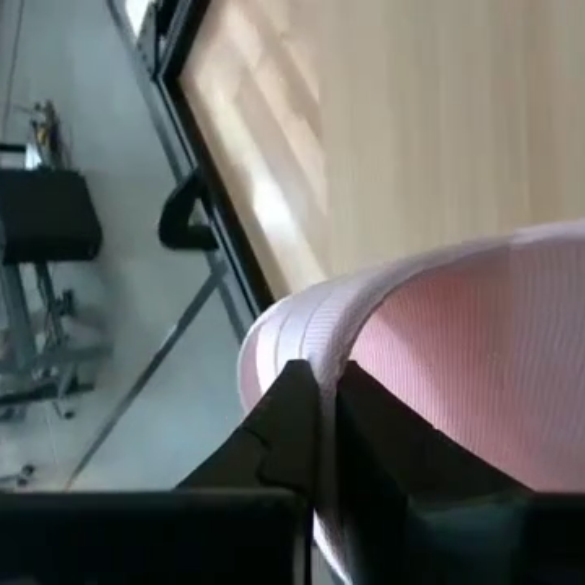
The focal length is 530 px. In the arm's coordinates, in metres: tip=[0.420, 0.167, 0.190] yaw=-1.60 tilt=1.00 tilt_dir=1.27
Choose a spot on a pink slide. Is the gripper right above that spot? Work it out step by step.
Pink slide: pixel (584, 342)
Spot straight below the gripper: (458, 362)
Error right in the picture ≈ 0.021 m
Error up in the picture ≈ 0.007 m
Picture right, in the arm's axes = (cos(yaw), sin(yaw)) = (cos(-1.60), sin(-1.60)) = (-0.029, -1.000)
Picture up, in the arm's axes = (-sin(yaw), cos(yaw)) = (1.000, -0.029)
Move = error right · picture right + error up · picture up = 0.021 · (-0.029, -1.000) + 0.007 · (1.000, -0.029) = (0.006, -0.021) m
Target = tip + move = (0.420, 0.167) + (0.006, -0.021) = (0.426, 0.146) m
Distance to move = √(0.006² + (-0.021)²) = 0.022 m
Lined up (within 0.02 m)? 0.022 ≥ 0.02, so no
